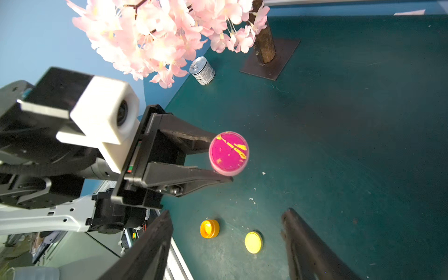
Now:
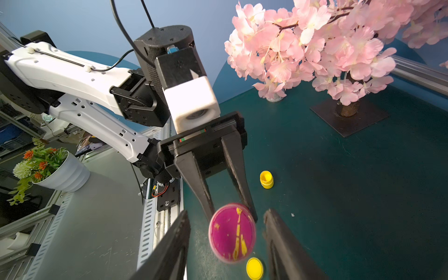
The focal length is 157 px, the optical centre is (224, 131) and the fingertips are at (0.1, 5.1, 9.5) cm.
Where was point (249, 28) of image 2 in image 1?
[96, 23]
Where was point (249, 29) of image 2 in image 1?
[99, 24]
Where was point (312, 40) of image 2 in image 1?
[172, 5]
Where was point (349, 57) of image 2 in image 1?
[217, 4]
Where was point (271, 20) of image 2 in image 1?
[121, 3]
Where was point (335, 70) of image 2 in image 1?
[220, 24]
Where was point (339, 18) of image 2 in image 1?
out of view
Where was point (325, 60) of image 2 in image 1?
[207, 19]
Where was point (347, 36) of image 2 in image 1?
out of view
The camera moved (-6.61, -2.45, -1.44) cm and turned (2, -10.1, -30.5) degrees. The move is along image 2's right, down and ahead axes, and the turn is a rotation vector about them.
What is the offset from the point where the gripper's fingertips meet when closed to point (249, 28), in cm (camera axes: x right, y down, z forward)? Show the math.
Match in image 1: (96, 23)
Lens distortion: small
Corrected for the turn = (96, 23) rotated by (-2, 10.1, 30.5) degrees = (198, 2)
Shift in x = 198 - 249 = -51 px
Pixels from centre = 198 - 224 = -26 px
Depth = (focal length * move right - pixels from centre * move ahead) / shift = (157 * (-6.61) - (-26) * (-1.44)) / (-51) = (-1037.77 - 37.44) / (-51) = -1075.21 / (-51) = 21.1 cm
Right of the camera ~ 3.3 cm
Down from the camera ~ -12.9 cm
From the fingertips = (right, down, depth) - fingertips = (3.3, -12.9, 21.1) - (0.1, 5.1, 9.5) = (3.2, -18.0, 11.6) cm
Between the fingers? no
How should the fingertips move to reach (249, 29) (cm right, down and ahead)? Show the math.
Match in image 1: (99, 24)
Lens distortion: small
Corrected for the turn = (99, 24) rotated by (-2, 10.1, 30.5) degrees = (200, 3)
Shift in x = 200 - 249 = -49 px
Pixels from centre = 200 - 224 = -24 px
Depth = (focal length * move right - pixels from centre * move ahead) / shift = (157 * (-6.61) - (-24) * (-1.44)) / (-49) = (-1037.77 - 34.56) / (-49) = -1072.33 / (-49) = 21.9 cm
Right of the camera ~ 3.5 cm
Down from the camera ~ -13.3 cm
From the fingertips = (right, down, depth) - fingertips = (3.5, -13.3, 21.9) - (0.1, 5.1, 9.5) = (3.4, -18.4, 12.4) cm
Between the fingers? no
